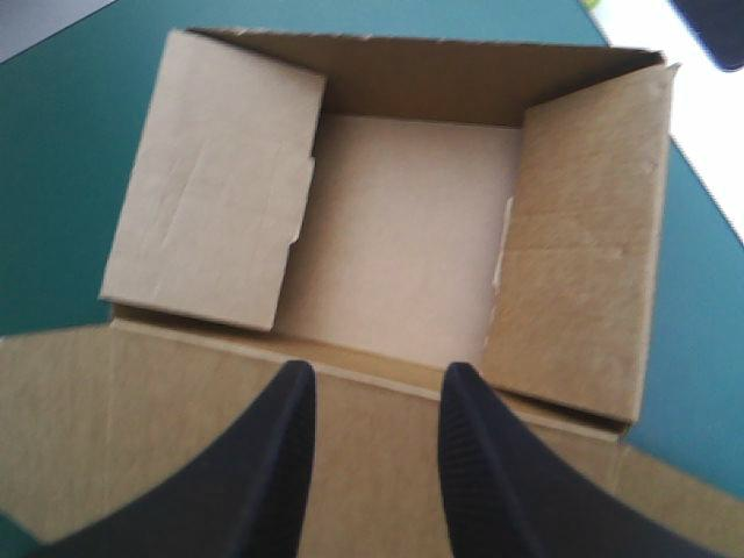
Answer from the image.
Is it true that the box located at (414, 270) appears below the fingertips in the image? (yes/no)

No

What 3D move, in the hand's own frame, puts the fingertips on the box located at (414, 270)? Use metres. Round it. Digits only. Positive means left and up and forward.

[-0.03, -0.08, 0.27]

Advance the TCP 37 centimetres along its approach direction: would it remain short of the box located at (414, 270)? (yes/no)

No

